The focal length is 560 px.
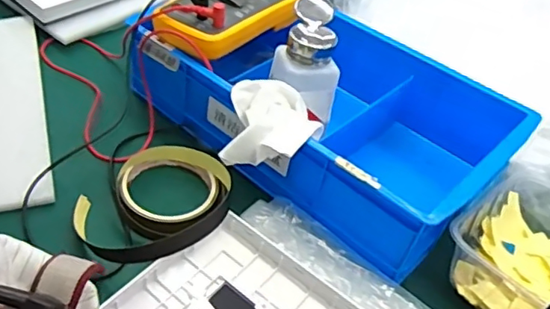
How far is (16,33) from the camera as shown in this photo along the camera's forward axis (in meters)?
0.62

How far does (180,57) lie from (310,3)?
0.13 m

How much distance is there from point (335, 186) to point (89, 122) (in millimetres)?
253

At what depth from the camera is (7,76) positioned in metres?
0.57

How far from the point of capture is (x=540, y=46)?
25.76 inches

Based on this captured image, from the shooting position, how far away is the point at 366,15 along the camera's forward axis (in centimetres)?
69.6

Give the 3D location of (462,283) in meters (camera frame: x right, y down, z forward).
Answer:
(0.141, 0.099, 0.462)

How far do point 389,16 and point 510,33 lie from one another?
0.437 feet

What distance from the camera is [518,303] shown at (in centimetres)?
43.8

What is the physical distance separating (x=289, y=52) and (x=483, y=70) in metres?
0.27

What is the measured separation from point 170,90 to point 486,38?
372 mm

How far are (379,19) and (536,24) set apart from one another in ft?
0.56

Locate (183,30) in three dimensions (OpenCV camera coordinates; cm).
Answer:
(-8.6, -11.4, 50.3)

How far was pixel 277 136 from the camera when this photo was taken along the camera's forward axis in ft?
1.48

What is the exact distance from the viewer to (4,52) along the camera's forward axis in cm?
59.6

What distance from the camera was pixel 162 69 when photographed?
1.782 feet

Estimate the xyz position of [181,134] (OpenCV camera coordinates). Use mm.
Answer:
(-97, -20, 557)

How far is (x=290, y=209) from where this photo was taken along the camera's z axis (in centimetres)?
47.8
